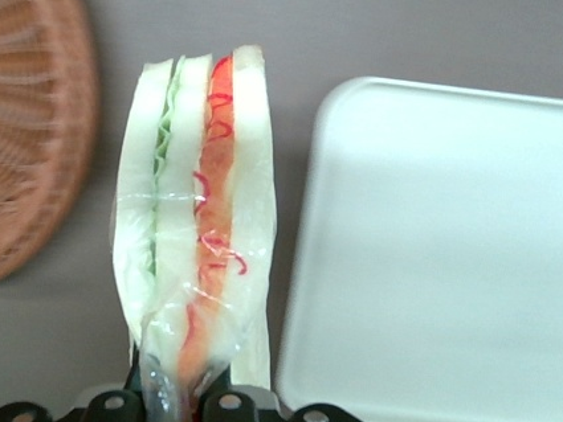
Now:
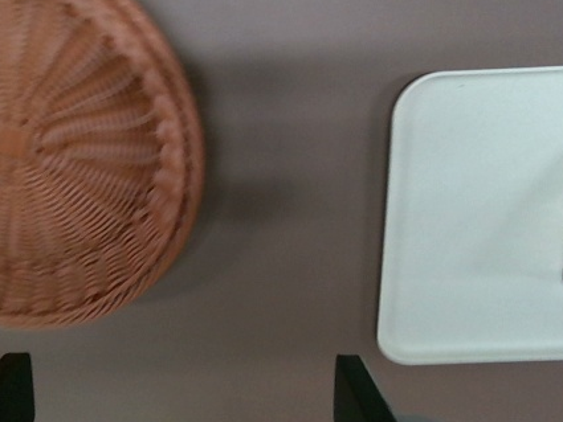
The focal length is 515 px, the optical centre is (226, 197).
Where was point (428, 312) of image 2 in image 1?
[340, 359]
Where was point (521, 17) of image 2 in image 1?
[469, 34]
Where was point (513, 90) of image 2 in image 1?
[454, 113]
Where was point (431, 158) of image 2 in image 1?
[359, 176]
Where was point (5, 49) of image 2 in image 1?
out of view
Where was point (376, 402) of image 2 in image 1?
on the gripper
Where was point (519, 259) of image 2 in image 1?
[446, 311]
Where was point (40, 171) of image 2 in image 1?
out of view
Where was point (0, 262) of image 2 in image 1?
out of view
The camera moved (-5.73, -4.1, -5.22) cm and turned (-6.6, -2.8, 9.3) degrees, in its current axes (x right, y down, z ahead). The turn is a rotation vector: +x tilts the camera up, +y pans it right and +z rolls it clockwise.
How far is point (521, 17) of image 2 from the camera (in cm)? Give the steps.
In image 1: (469, 34)
Lens distortion: small
Without the rotation = (469, 34) rotated by (6.6, 2.8, -9.3) degrees = (477, -82)
Disparity in y = -82 - 17 = -99 px
Pixels from centre = -82 - 197 = -279 px
Depth = (focal length * move down - pixels from centre * move ahead) / disparity = (515 * (-4.1) - (-279) * (-5.22)) / (-99) = (-2111.5 - 1456.38) / (-99) = -3567.88 / (-99) = 36.0 cm
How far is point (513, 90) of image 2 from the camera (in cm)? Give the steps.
In image 1: (454, 113)
Lens distortion: small
Without the rotation = (454, 113) rotated by (6.6, 2.8, -9.3) degrees = (470, 8)
Disparity in y = 8 - 90 = -82 px
Pixels from centre = 8 - 197 = -189 px
Depth = (focal length * move down - pixels from centre * move ahead) / disparity = (515 * (-4.1) - (-189) * (-5.22)) / (-82) = (-2111.5 - 986.58) / (-82) = -3098.08 / (-82) = 37.8 cm
